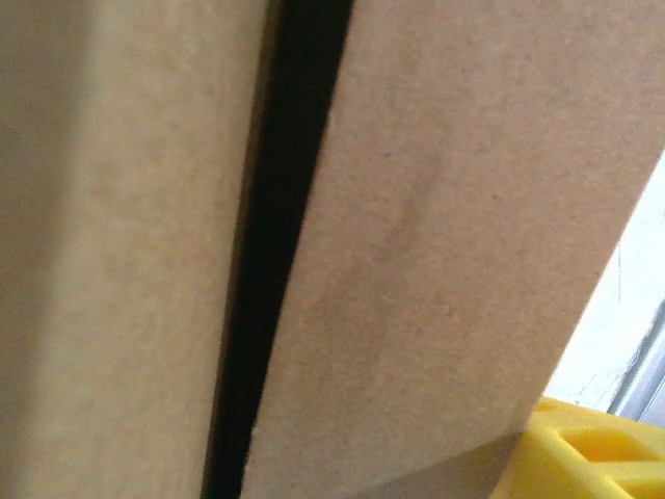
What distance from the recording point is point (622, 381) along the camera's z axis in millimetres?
265

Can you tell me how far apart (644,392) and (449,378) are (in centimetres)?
28.4

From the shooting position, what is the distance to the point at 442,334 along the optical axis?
2.36 inches

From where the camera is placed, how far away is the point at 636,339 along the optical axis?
0.255 metres

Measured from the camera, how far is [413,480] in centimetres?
7.0

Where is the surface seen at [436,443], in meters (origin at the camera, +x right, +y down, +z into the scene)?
(0.018, 0.032, 0.067)

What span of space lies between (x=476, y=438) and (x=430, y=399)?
0.036 feet

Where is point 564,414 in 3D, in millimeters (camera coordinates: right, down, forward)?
(43, 30, 73)

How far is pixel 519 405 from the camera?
65 millimetres

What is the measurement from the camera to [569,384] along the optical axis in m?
0.265

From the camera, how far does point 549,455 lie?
62 millimetres

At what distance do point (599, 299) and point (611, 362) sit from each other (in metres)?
0.049

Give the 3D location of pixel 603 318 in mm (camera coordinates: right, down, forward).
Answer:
(171, 42, 249)

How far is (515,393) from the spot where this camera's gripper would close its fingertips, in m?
0.043

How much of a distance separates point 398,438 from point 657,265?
0.828 ft

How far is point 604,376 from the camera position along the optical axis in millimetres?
264

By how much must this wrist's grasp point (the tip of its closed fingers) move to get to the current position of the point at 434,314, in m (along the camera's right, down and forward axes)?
(0.015, -0.026, -0.034)

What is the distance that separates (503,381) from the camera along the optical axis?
0.208 feet

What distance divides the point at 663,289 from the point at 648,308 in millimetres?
14

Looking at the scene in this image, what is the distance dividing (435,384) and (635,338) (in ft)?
0.865
